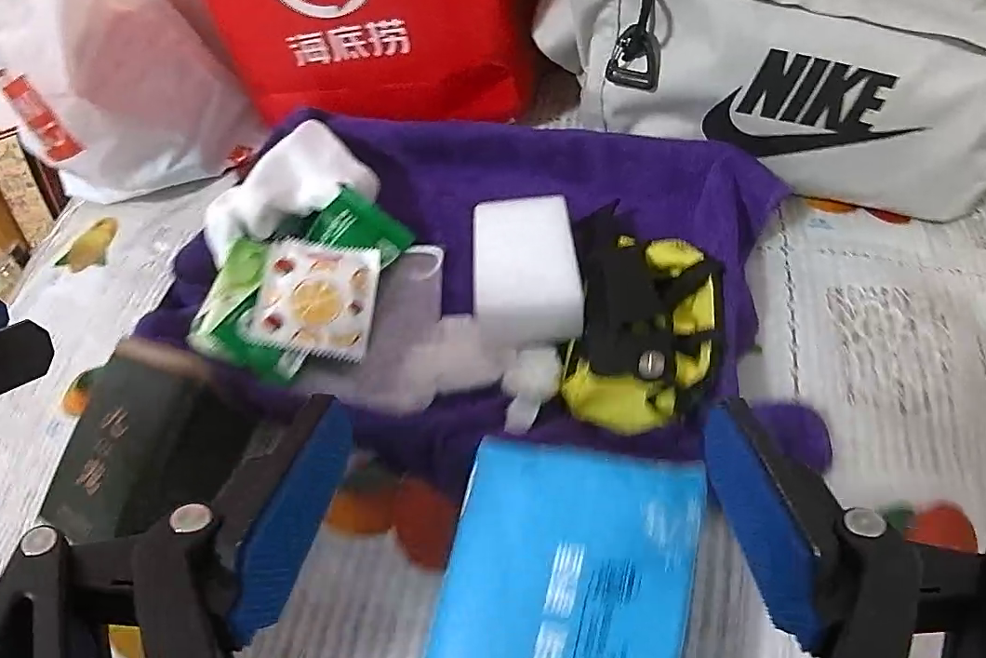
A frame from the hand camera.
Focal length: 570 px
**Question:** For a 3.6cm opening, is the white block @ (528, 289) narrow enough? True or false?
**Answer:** false

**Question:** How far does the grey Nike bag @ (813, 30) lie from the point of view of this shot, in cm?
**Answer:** 27.6cm

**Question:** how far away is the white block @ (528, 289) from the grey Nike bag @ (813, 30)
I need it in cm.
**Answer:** 21.4cm

